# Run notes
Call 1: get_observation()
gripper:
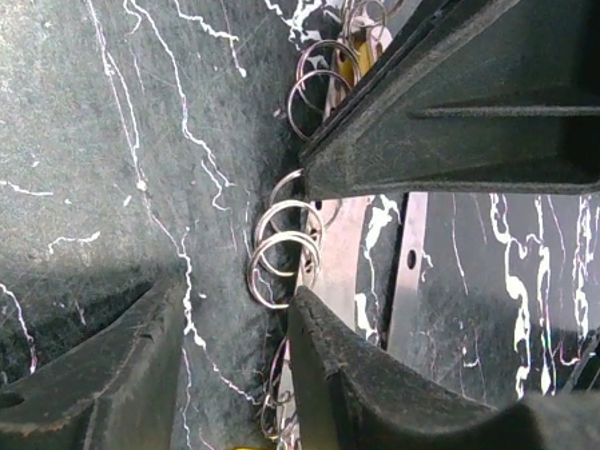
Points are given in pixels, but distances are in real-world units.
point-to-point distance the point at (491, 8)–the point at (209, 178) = 8.1 cm
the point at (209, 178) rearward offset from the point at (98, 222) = 2.6 cm
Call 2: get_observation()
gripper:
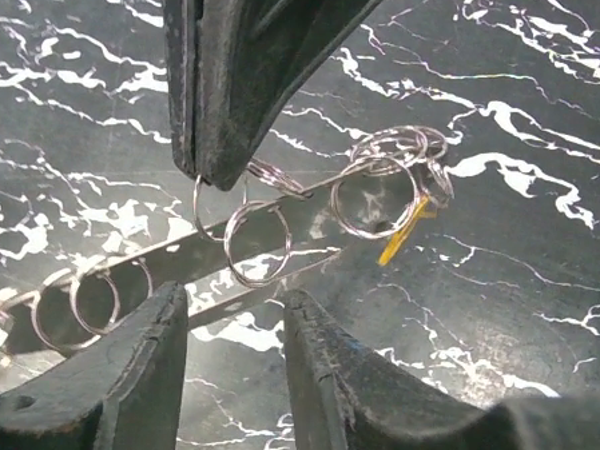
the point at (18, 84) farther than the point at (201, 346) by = 7.9 cm
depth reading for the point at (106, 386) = 7.8 cm
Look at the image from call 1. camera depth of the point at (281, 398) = 18.3 cm
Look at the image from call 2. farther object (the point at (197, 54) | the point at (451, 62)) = the point at (451, 62)
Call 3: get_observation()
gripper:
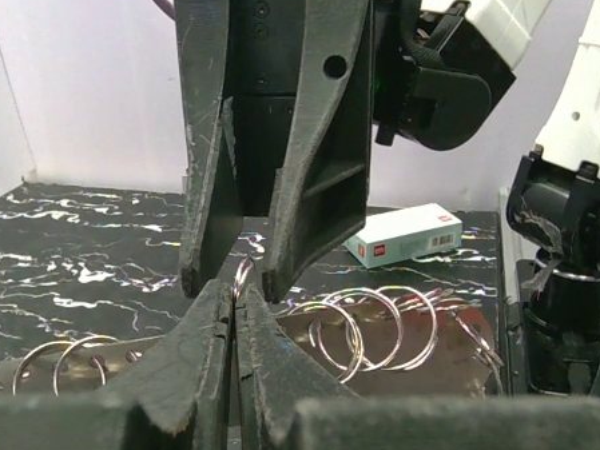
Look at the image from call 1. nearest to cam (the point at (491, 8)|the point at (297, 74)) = the point at (491, 8)
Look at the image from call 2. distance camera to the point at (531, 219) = 33.5 cm
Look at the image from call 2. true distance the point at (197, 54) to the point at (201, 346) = 19.3 cm
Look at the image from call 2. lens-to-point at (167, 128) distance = 35.5 cm
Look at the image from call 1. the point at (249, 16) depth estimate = 16.6 cm
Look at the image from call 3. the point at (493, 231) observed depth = 68.6 cm
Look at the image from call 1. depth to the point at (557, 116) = 16.5 cm
